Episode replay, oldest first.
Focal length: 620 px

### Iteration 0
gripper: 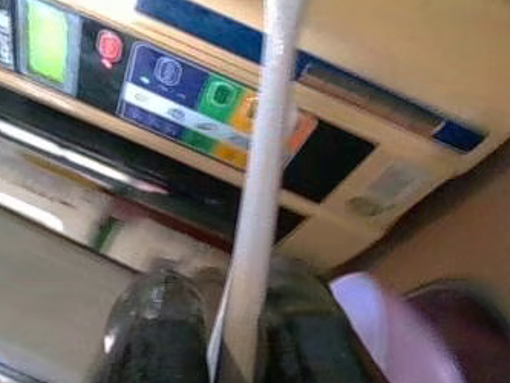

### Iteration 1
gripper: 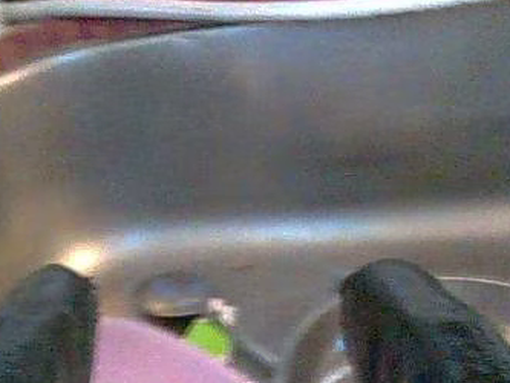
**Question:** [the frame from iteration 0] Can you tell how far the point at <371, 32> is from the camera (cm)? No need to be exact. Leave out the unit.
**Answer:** 28

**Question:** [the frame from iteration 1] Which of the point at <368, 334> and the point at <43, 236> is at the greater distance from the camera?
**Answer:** point at <43, 236>

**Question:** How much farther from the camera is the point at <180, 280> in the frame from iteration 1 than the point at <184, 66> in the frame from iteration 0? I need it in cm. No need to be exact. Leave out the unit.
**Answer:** 5

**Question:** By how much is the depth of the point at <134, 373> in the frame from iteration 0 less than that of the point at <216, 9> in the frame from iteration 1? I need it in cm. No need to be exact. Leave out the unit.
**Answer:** 26

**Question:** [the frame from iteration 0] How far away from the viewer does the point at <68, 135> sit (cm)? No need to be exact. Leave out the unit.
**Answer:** 42

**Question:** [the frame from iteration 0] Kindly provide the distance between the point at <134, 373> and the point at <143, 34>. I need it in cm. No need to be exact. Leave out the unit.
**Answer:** 26

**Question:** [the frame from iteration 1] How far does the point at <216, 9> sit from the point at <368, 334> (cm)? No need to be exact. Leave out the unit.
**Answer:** 26

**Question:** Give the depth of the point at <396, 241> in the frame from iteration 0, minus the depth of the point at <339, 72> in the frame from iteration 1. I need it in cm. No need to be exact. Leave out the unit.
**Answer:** 8

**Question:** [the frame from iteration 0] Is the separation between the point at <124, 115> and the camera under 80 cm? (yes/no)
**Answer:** Yes

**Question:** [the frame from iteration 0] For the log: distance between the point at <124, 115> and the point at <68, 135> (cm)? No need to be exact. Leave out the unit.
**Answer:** 8

